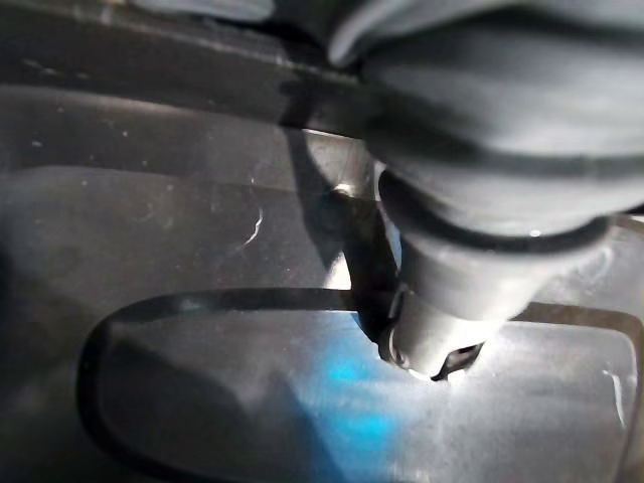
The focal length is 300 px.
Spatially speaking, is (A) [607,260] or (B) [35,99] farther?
(A) [607,260]

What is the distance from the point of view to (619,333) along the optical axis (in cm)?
13.3

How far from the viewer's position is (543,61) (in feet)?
0.11

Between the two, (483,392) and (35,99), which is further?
(483,392)

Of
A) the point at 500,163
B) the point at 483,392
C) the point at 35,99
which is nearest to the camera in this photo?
the point at 500,163

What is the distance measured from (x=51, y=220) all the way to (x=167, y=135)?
49mm

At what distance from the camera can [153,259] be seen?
0.362 ft

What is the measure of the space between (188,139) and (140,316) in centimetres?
6.6

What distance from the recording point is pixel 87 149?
0.333 ft

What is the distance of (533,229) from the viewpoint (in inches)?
2.00

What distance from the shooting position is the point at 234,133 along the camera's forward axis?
105mm

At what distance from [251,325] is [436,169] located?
9.1 centimetres

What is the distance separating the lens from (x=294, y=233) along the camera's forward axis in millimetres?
115

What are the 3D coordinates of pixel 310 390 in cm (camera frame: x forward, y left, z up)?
(11.8, 0.8, -5.4)

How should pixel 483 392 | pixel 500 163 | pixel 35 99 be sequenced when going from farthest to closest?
1. pixel 483 392
2. pixel 35 99
3. pixel 500 163

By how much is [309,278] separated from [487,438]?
0.10 metres

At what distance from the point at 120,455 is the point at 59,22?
136mm

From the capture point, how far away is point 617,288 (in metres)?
0.13

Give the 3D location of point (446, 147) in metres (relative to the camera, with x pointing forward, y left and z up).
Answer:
(0.048, -0.018, 0.016)

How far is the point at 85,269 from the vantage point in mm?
108

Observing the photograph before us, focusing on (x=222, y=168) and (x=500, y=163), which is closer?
(x=500, y=163)

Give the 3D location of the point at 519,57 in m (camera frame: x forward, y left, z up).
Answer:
(0.033, -0.020, 0.021)

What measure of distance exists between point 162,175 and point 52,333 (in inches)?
2.61
